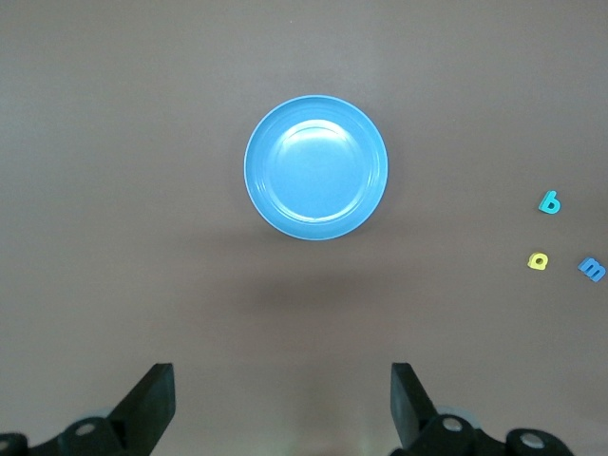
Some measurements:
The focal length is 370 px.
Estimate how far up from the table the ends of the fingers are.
about 15.3 inches
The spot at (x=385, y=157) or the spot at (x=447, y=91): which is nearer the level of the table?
the spot at (x=447, y=91)
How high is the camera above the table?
about 21.1 inches
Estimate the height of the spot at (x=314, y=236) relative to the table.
about 0.8 inches
